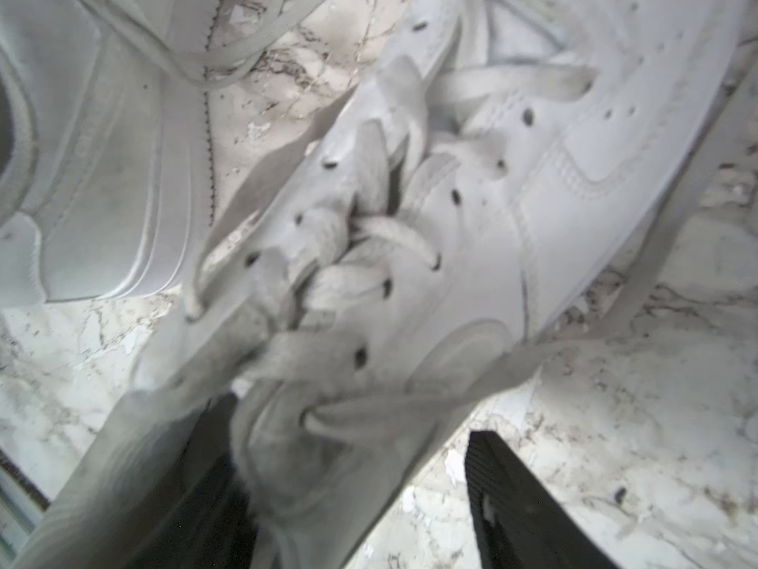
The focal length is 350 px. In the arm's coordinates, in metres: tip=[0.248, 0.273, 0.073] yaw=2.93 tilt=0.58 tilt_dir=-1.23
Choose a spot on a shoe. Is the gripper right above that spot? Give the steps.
Shoe: at (57, 199)
Spot straight below the gripper: (408, 378)
Gap right in the picture ≈ -0.109 m
Gap up in the picture ≈ 0.068 m
Picture right, in the arm's axes = (cos(yaw), sin(yaw)) = (cos(2.93), sin(2.93)) = (-0.978, 0.210)
Picture up, in the arm's axes = (-sin(yaw), cos(yaw)) = (-0.210, -0.978)
Move = gap right × picture right + gap up × picture up = -0.109 × (-0.978, 0.210) + 0.068 × (-0.210, -0.978) = (0.092, -0.089) m
Goal = tip + move = (0.248, 0.273) + (0.092, -0.089) = (0.340, 0.184) m
Length of the move = √(0.092² + (-0.089)²) = 0.128 m
Lined up (within 0.02 m)? 0.128 ≥ 0.02, so no
